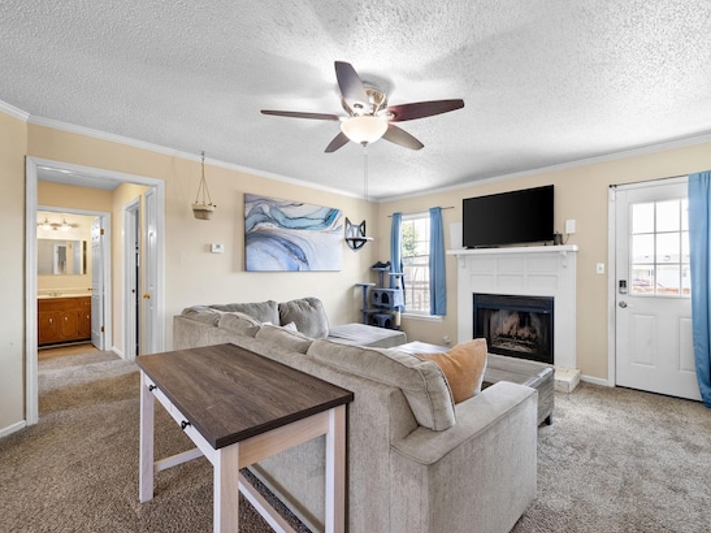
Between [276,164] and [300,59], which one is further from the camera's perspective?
[276,164]

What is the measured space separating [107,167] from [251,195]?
1389 mm

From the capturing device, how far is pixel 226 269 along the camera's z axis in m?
4.10

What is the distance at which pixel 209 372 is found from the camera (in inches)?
64.6

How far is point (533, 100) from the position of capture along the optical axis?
238 cm

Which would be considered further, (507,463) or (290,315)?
(290,315)

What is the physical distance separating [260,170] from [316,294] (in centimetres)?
185

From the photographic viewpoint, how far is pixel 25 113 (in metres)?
2.83

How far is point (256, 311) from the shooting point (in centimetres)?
378

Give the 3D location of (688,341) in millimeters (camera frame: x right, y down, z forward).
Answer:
(3146, 706, 2939)

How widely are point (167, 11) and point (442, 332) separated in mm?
4524

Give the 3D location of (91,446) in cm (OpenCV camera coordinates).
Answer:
(-180, 124, 245)

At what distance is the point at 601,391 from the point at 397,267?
314cm

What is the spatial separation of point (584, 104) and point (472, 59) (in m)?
1.13

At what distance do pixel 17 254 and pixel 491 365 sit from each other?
12.6ft

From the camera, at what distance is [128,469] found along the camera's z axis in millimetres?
2151

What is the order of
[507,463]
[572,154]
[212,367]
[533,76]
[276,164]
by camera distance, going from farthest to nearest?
[276,164] > [572,154] > [533,76] > [212,367] > [507,463]

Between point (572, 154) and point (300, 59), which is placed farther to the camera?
point (572, 154)

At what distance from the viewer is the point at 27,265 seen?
9.29ft

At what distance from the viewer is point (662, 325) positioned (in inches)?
122

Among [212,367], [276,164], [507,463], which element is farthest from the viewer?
[276,164]

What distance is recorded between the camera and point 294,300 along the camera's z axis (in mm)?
4208

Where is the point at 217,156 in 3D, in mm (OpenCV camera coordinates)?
(-1510, -1219, 3850)
